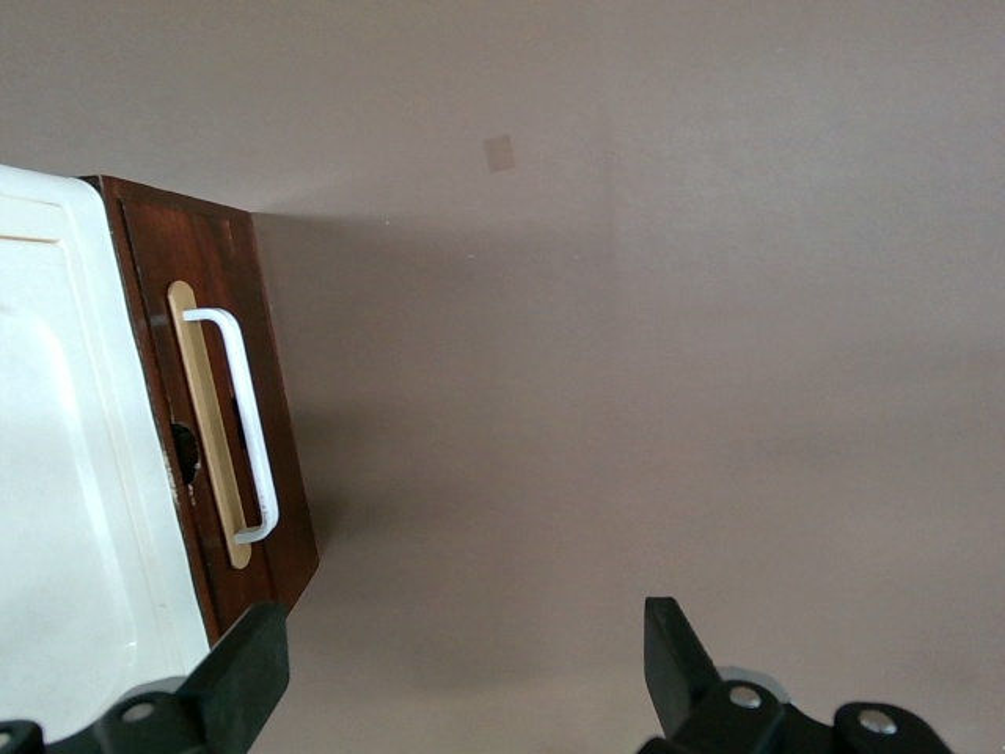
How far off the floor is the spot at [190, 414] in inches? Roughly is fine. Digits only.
7
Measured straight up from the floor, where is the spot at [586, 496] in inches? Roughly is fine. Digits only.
0
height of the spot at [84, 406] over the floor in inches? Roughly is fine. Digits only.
10
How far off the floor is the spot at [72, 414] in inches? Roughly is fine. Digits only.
11
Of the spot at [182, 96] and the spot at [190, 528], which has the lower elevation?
spot at [182, 96]
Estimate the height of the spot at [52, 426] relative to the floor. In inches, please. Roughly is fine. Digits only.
11
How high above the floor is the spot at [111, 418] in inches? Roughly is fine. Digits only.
9
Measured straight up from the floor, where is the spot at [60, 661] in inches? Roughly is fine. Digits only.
13
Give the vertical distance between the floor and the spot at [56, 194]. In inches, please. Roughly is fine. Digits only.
9
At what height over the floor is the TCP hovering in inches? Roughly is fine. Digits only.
16
